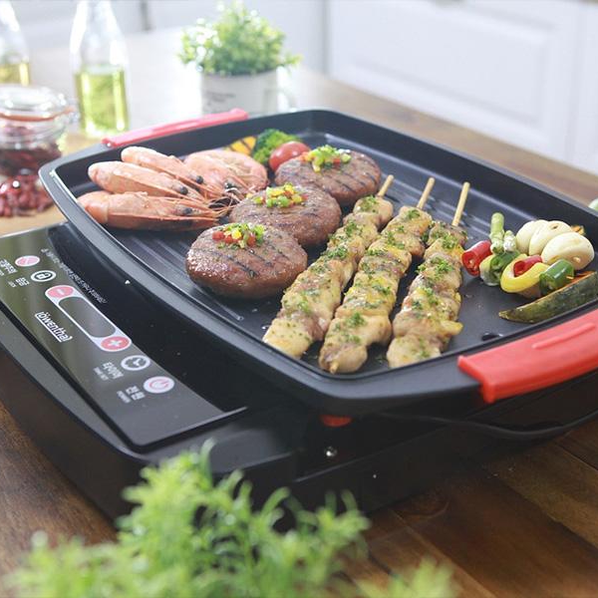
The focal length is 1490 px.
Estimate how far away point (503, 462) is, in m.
1.043
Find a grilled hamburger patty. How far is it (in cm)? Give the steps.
Location: (246, 264)
Opposite edges: (187, 266), (305, 263)
Apparent size = √((305 − 187)² + (266 − 263)²) = 118 px
Physical size ≈ 8.5 cm
Distance = focal length × physical size / apparent size = 1490 × 8.5 / 118 = 107.3 cm
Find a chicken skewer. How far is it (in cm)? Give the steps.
Location: (376, 289)
Opposite edges: (332, 373), (432, 177)
Apparent size = √((432 − 332)² + (373 − 177)²) = 220 px
Physical size ≈ 15.7 cm
Distance = focal length × physical size / apparent size = 1490 × 15.7 / 220 = 106.3 cm
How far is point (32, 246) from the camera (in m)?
1.187
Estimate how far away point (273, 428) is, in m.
0.955
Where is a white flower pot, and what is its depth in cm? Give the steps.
Location: (243, 93)
Opposite edges: (200, 92), (292, 95)
Apparent size = √((292 − 200)² + (95 − 92)²) = 92 px
Physical size ≈ 9.5 cm
Distance = focal length × physical size / apparent size = 1490 × 9.5 / 92 = 153.9 cm
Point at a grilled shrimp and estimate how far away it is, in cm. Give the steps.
Location: (146, 211)
Opposite edges: (79, 202), (217, 219)
Apparent size = √((217 − 79)² + (219 − 202)²) = 139 px
Physical size ≈ 11.1 cm
Distance = focal length × physical size / apparent size = 1490 × 11.1 / 139 = 119.0 cm
